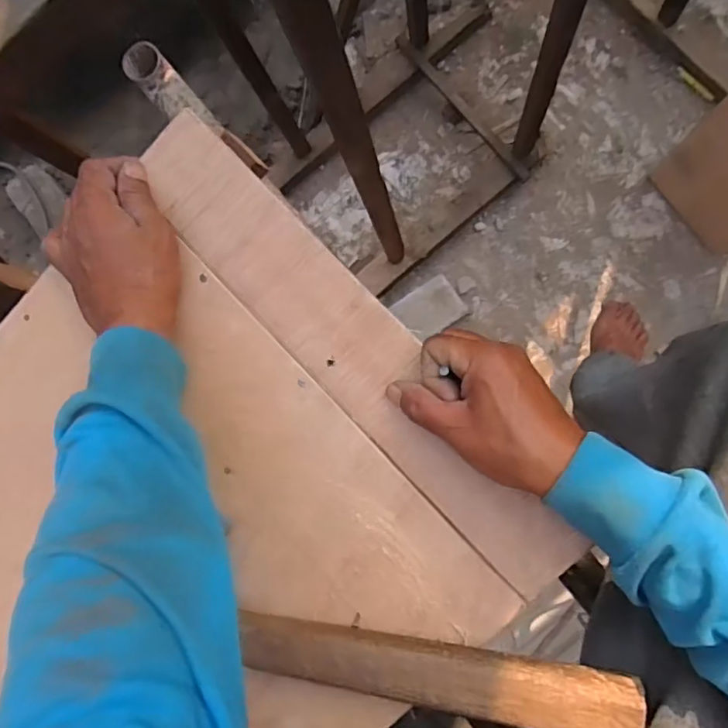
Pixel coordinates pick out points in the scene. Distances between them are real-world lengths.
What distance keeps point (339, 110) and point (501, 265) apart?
4.701 feet

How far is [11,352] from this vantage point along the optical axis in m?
0.452

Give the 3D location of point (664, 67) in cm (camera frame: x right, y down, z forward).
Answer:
(124.3, -122.3, 241.0)

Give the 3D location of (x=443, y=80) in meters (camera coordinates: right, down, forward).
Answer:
(0.335, -1.195, 2.464)

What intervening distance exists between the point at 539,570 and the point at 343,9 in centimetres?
218.8

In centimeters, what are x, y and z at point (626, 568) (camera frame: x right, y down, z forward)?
(13.7, 10.7, 30.5)

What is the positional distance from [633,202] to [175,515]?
2.474 m

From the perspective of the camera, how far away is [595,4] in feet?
7.902

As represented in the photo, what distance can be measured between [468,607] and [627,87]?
263.0 centimetres

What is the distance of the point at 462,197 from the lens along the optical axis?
2.422 m

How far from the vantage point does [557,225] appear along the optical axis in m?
2.400

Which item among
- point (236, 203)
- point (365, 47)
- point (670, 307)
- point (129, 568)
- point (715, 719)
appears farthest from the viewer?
point (365, 47)

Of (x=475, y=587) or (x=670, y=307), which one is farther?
(x=670, y=307)

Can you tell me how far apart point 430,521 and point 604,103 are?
8.343 ft

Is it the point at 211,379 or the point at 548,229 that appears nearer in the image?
the point at 211,379

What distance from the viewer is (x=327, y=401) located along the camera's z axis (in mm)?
401

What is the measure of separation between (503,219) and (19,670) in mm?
2410

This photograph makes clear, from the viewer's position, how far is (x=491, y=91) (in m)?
2.480

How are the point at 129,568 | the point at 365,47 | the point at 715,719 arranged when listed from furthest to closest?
1. the point at 365,47
2. the point at 715,719
3. the point at 129,568

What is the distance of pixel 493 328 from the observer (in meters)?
2.406

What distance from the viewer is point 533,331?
2395 millimetres

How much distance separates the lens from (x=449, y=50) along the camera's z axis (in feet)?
8.210

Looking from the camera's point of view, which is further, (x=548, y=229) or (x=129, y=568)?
(x=548, y=229)
